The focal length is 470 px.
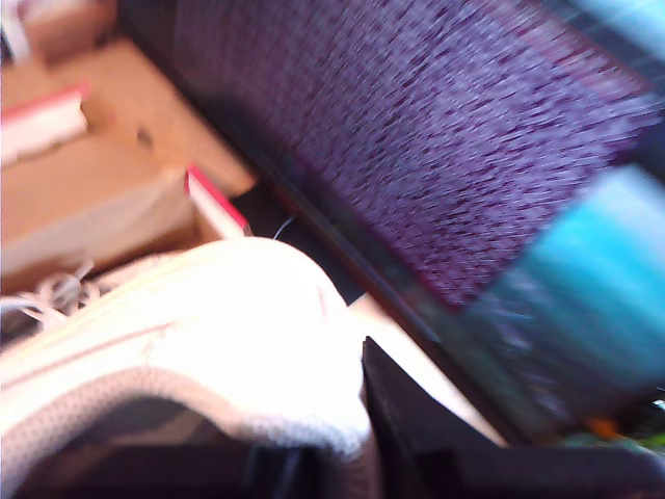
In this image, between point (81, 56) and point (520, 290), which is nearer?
point (520, 290)

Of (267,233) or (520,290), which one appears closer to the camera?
(520,290)

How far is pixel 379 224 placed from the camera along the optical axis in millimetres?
353

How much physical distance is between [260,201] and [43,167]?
217 millimetres

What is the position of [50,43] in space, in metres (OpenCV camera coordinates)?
(-0.357, -0.256, 0.586)

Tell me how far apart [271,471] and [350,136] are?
0.972ft

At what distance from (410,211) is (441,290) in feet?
0.200

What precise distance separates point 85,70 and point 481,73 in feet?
1.832

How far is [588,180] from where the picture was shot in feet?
0.767

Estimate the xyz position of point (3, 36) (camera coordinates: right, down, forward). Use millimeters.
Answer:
(-404, -257, 568)

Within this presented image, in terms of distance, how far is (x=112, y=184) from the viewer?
407mm

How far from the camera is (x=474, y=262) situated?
1.000 feet

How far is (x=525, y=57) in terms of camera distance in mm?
231

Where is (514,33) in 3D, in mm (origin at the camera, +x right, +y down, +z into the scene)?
(85, -105, 230)

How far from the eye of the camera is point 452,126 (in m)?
0.275

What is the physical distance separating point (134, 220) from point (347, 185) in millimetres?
199

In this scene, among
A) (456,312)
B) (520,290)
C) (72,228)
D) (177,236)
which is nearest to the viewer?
(520,290)

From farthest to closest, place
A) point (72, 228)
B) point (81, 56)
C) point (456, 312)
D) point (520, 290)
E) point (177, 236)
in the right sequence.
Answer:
1. point (81, 56)
2. point (177, 236)
3. point (72, 228)
4. point (456, 312)
5. point (520, 290)

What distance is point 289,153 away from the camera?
1.309 ft

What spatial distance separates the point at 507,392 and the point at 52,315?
12.82 inches

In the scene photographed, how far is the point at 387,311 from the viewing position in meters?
0.387

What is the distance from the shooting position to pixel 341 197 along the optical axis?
0.373m

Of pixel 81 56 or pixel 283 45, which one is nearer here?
pixel 283 45
